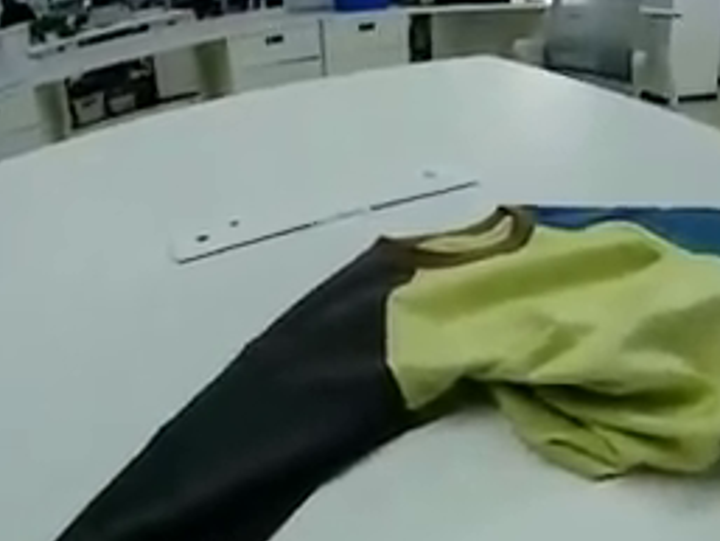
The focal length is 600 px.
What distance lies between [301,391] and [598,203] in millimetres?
345

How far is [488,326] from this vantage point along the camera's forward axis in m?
0.357

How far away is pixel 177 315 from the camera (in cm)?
41.3

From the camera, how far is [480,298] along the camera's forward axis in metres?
0.376

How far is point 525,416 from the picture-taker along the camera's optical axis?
28.6cm

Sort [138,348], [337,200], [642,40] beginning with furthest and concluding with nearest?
[642,40] → [337,200] → [138,348]

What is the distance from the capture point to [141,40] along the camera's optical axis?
2474 millimetres

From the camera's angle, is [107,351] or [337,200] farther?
[337,200]

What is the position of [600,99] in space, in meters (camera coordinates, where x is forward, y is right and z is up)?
(0.863, 0.376, 0.281)

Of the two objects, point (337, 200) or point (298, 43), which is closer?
point (337, 200)

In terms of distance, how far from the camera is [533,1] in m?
2.779

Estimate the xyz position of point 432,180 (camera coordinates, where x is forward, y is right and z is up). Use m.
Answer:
(0.584, 0.071, 0.090)

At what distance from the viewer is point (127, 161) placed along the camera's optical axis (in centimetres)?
76.6

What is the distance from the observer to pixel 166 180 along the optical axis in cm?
67.0

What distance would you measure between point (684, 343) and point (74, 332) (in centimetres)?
40.6

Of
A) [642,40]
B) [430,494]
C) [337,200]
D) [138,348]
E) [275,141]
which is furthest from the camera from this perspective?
[642,40]

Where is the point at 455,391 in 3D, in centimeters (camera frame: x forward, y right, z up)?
(31.7, 5.2, -6.6)

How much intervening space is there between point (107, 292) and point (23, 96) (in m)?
1.876

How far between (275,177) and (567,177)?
1.003 ft

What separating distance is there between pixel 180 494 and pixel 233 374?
96 millimetres

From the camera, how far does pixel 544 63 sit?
2690 mm

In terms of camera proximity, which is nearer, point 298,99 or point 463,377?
point 463,377

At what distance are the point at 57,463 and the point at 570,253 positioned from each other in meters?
0.356
